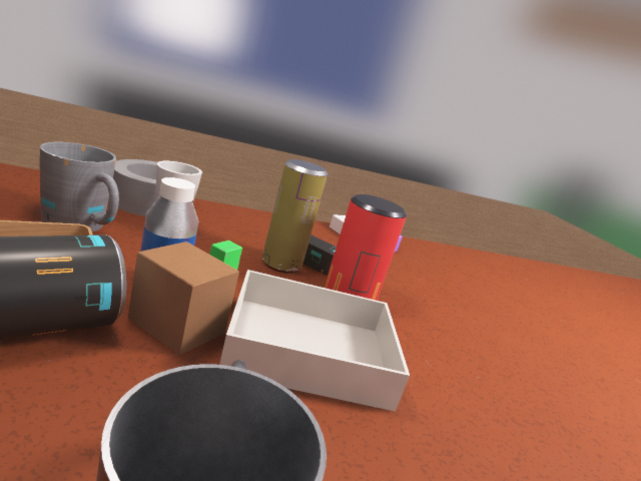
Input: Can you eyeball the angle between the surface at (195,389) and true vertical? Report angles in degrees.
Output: 0
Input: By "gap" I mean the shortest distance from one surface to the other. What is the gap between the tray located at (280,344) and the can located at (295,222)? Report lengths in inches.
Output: 3.5
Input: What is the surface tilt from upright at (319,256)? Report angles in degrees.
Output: 1
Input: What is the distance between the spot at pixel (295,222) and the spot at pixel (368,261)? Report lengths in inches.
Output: 3.9
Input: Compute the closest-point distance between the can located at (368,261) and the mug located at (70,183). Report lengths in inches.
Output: 9.8
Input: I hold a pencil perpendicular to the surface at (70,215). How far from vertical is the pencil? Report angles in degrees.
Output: 86
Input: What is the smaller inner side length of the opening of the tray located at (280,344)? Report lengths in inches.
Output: 4.6
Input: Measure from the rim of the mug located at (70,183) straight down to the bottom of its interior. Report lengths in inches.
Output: 3.1
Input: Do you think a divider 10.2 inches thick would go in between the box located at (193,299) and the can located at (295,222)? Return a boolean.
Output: False
